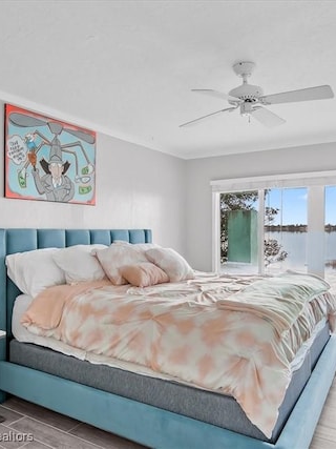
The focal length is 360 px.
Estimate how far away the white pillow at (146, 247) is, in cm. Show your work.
Edge pixels: (135, 247), (161, 246)
Physical size: about 27.4 cm
Size in pixels = sqrt((161 - 135)^2 + (247 - 246)^2) = 26 px
Distance from the camera = focal length * physical size / size in pixels = 360 * 27.4 / 26 = 379.4 cm
